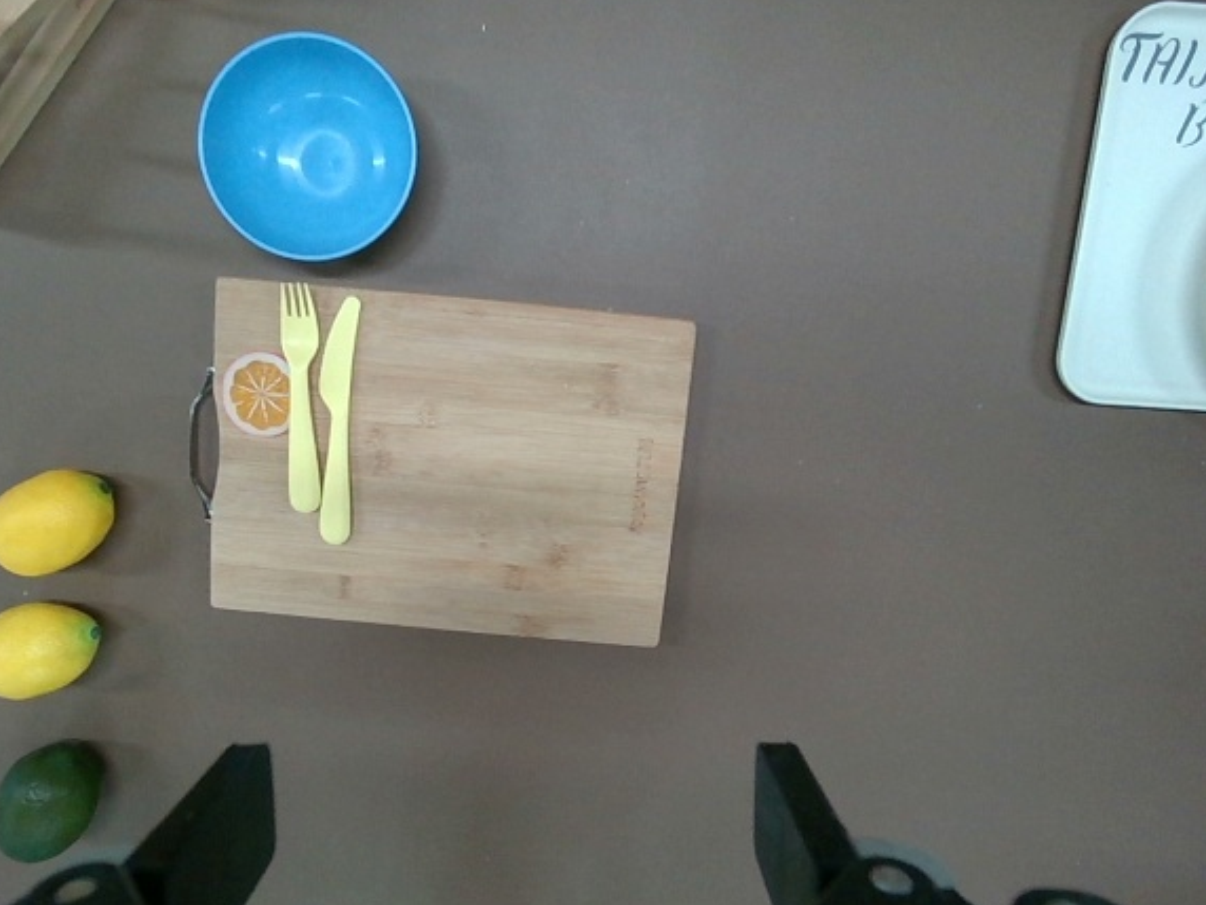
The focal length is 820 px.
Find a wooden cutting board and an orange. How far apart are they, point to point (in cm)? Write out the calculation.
Wooden cutting board: at (515, 431), depth ≈ 57.2 cm
Orange: at (258, 378), depth ≈ 56.2 cm
Gap in the image plane ≈ 18.1 cm
Depth gap = 57.2 - 56.2 = 1.0 cm
Distance = √(gap in the image plane² + depth gap²) = √(18.1² + 1.0²) = 18.1 cm
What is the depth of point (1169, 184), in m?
0.558
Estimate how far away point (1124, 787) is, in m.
0.636
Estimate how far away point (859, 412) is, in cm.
58.6
